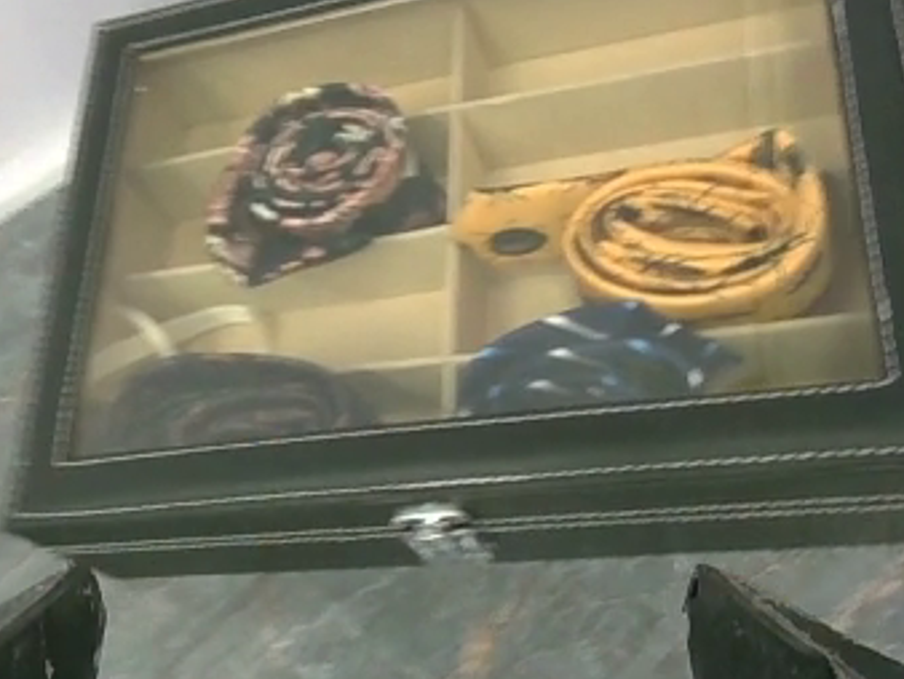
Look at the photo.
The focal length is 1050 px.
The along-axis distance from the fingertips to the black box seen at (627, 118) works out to 266 mm.
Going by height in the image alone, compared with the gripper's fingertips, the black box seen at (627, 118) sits higher.
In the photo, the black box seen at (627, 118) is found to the right of the gripper.
